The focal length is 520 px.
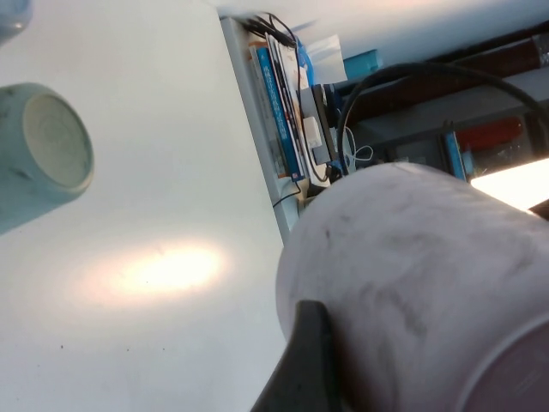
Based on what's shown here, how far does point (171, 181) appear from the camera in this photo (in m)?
0.68

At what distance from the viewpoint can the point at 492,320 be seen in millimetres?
82

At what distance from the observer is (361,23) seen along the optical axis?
1469mm

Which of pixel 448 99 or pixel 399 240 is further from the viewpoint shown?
pixel 448 99

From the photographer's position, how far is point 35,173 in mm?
227

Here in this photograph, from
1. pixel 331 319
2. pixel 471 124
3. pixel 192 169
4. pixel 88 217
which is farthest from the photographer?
pixel 471 124

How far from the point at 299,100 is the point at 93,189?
0.73m

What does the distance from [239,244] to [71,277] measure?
411mm

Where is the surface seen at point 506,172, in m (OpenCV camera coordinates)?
(0.693, -0.119, 1.538)

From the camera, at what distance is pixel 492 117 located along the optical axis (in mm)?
2770

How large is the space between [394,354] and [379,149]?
2.95m

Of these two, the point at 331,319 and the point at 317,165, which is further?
the point at 317,165

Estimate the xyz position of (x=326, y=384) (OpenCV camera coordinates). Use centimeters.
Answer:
(0.8, 2.6, 7.9)

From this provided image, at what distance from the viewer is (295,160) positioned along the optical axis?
3.519ft

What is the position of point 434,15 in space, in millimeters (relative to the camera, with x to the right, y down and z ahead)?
(503, -612, 1611)

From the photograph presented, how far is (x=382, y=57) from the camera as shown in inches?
82.55

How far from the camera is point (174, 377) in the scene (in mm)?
561

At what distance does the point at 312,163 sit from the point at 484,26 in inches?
50.25

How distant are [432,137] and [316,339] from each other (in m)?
2.95

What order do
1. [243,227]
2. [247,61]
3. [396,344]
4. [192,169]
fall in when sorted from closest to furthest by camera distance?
[396,344], [192,169], [243,227], [247,61]

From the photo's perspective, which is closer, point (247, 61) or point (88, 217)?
point (88, 217)

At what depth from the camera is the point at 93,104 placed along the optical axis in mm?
555

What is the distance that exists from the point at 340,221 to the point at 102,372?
38.8 centimetres
